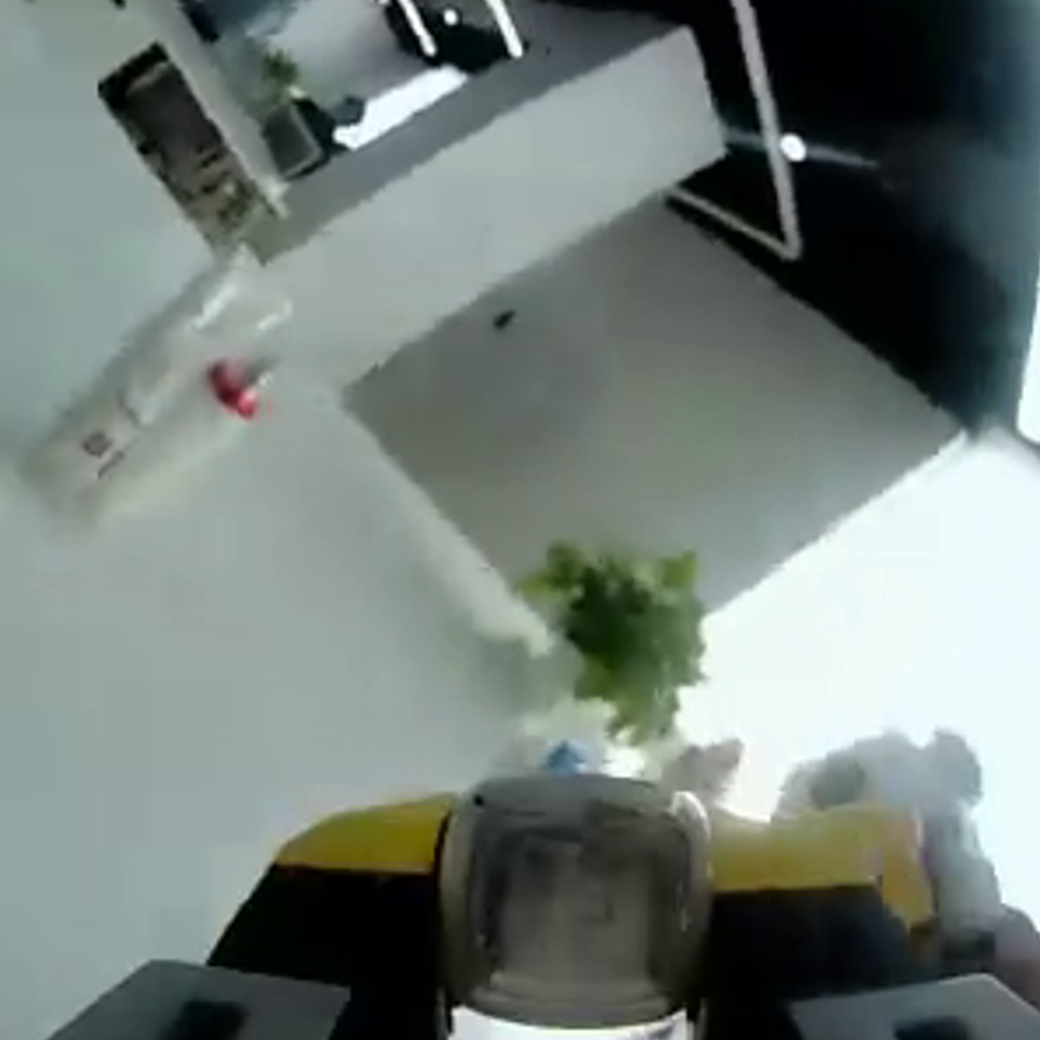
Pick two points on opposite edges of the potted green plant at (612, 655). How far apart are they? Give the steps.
Physical size ≈ 29.7 cm
Edge pixels: (612, 551), (612, 719)
Apparent size = 719 - 551 = 168 px
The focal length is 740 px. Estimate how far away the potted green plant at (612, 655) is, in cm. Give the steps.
Distance from the camera = focal length × physical size / apparent size = 740 × 29.7 / 168 = 130.8 cm
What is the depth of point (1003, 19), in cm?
172.5
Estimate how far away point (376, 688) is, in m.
0.687
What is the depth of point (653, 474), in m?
3.093
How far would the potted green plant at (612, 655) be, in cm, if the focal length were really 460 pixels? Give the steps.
Distance from the camera = focal length × physical size / apparent size = 460 × 29.7 / 168 = 81.3 cm
